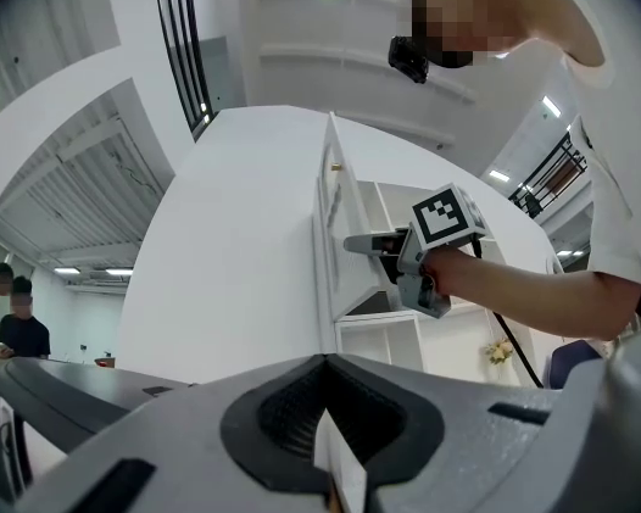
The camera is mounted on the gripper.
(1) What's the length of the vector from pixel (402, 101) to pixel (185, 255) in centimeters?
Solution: 600.2
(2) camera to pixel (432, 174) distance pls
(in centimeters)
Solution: 147.1
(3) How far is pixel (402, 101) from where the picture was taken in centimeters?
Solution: 394.4
